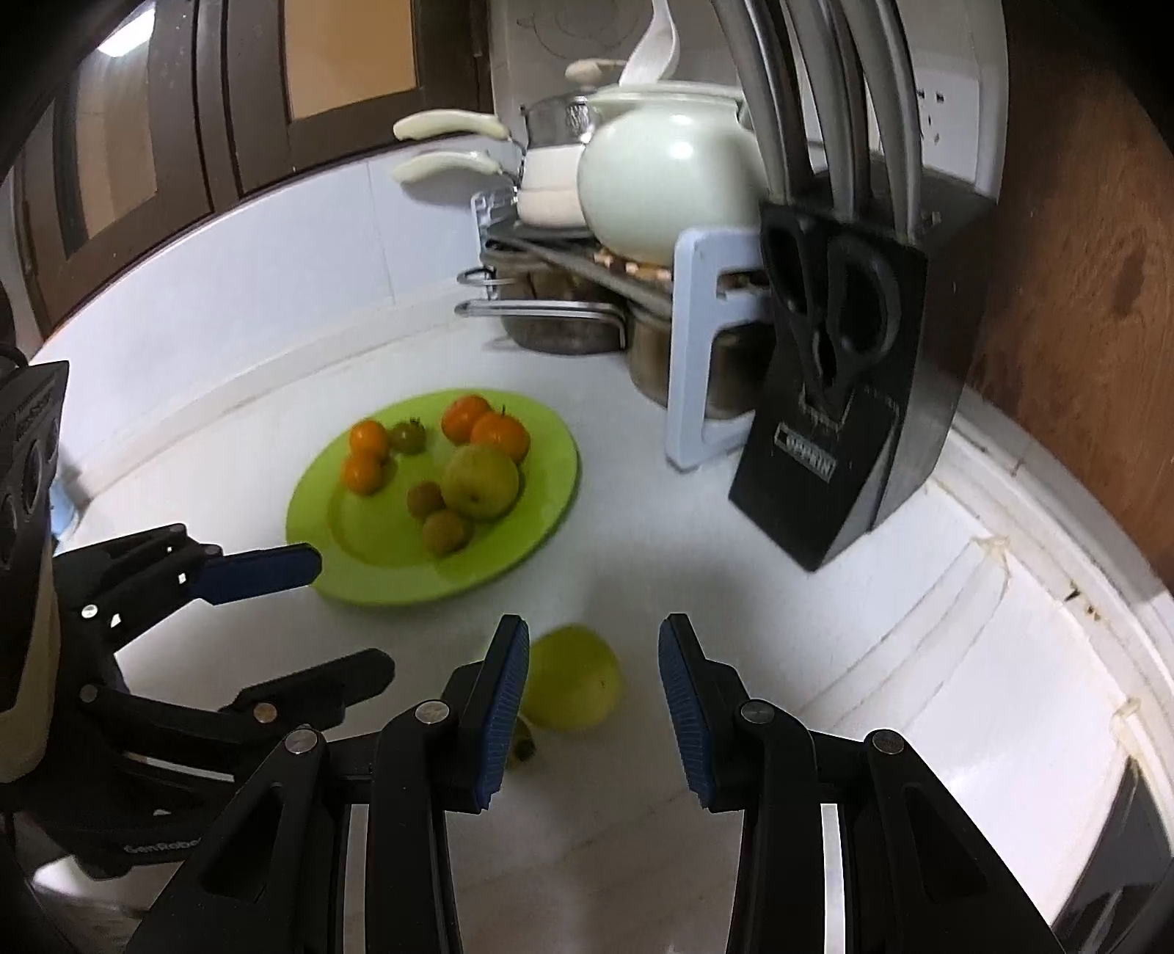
Choose which is longer in real life, the round brown fruit at x=446, y=531 or the large green apple at x=478, y=481.
large green apple

Versus the larger yellow-green fruit at x=572, y=684, is the large green apple at x=478, y=481 closer or farther in camera depth?
farther

Determine whether the lime green plate at x=376, y=561 must move left or right to become horizontally centred in the image.
right

Looking at the frame, which way is the black knife block at x=817, y=481 from the larger yellow-green fruit at x=572, y=684, up or down?
up

